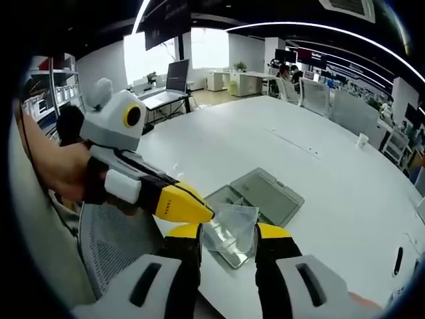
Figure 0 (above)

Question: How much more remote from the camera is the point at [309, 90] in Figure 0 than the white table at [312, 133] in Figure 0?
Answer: About 74.4 cm.

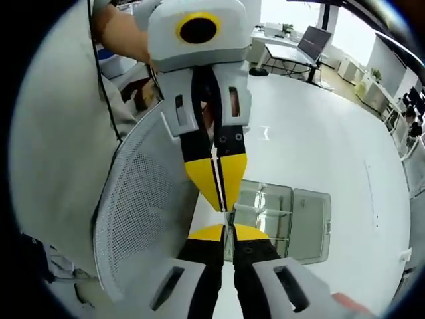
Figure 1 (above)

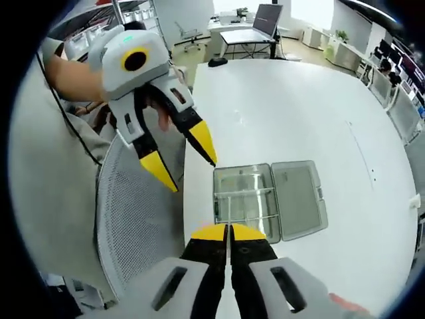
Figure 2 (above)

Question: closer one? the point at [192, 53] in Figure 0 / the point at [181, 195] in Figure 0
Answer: It's the point at [181, 195] in Figure 0.

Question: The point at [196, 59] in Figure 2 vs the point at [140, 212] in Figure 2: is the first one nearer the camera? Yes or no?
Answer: no

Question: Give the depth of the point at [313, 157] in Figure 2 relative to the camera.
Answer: Roughly 32.2 cm from the viewpoint.

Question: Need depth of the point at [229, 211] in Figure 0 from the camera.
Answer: The point at [229, 211] in Figure 0 sits about 12.9 cm away.

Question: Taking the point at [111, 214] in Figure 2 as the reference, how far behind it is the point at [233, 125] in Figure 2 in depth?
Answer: Something like 20.5 cm.

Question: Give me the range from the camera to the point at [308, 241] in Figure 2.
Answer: Maybe 23.4 cm.

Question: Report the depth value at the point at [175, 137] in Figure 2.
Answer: Approximately 36.8 cm.

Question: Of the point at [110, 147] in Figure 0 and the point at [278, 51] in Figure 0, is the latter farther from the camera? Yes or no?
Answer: yes

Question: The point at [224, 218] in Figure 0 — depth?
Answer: 12.7 cm from the camera.

